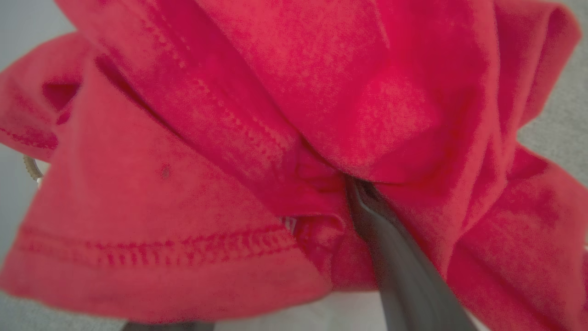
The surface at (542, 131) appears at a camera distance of 0.104 m.
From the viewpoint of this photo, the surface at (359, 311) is 0.097 m away.
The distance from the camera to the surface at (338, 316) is 0.098 m.
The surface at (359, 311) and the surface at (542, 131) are 0.124 m apart.
